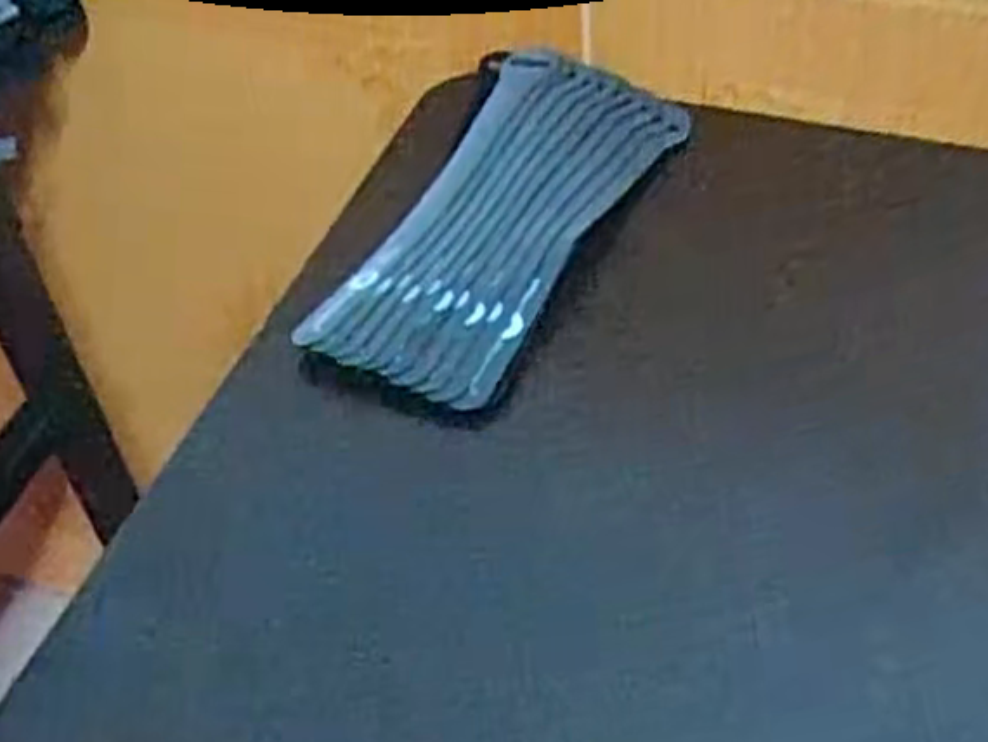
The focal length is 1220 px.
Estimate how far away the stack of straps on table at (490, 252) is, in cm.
50.7
